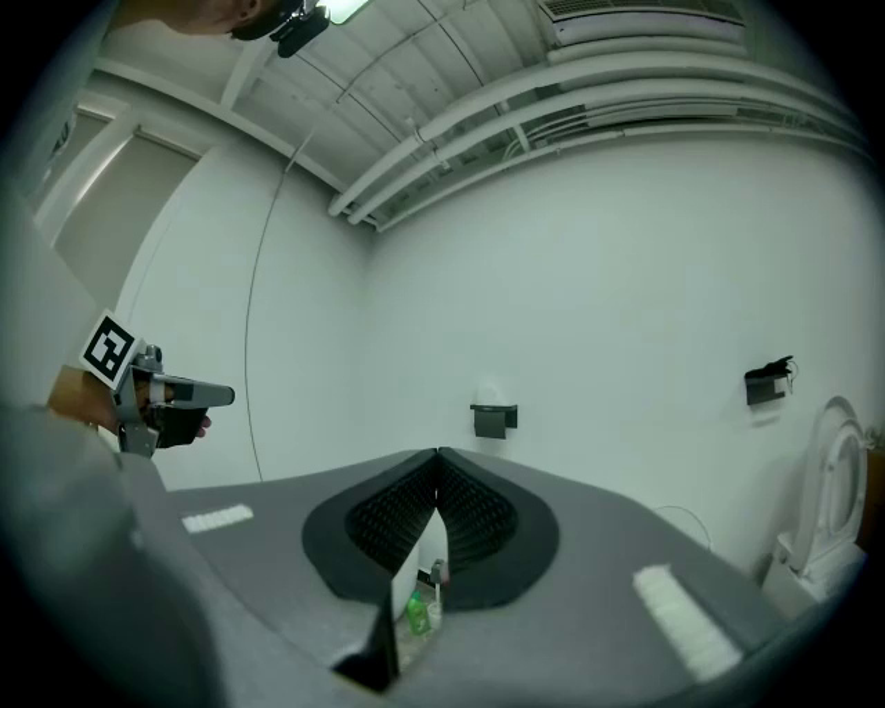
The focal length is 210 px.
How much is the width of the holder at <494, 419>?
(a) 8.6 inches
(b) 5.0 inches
a
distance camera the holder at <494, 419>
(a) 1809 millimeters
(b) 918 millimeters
b
